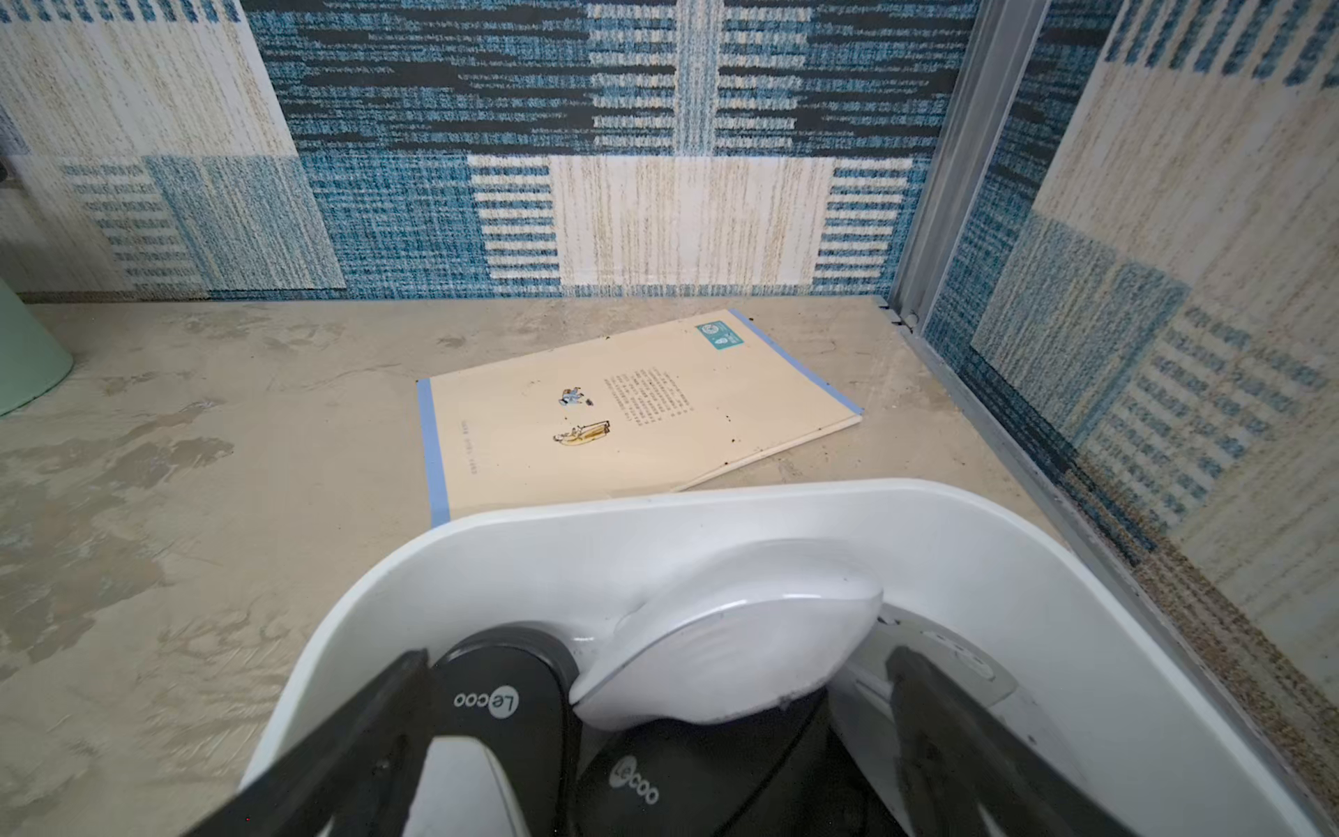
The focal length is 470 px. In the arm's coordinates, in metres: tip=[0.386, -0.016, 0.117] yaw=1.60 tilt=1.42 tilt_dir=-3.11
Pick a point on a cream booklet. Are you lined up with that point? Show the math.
Cream booklet: at (644, 411)
Going straight down, the gripper lands at: (659, 796)
Gap right in the image ≈ -0.013 m
Gap up in the image ≈ 0.212 m
Image right, in the arm's axes = (cos(yaw), sin(yaw)) = (cos(1.60), sin(1.60)) = (-0.029, 1.000)
Image up, in the arm's axes = (-sin(yaw), cos(yaw)) = (-1.000, -0.029)
Move = gap right * image right + gap up * image up = -0.013 * (-0.029, 1.000) + 0.212 * (-1.000, -0.029) = (-0.212, -0.019) m
New position = tip + move = (0.386, -0.016) + (-0.212, -0.019) = (0.174, -0.035) m
Length of the move = sqrt((-0.212)^2 + (-0.019)^2) = 0.213 m
Lined up (within 0.02 m)? 0.213 >= 0.02, so no
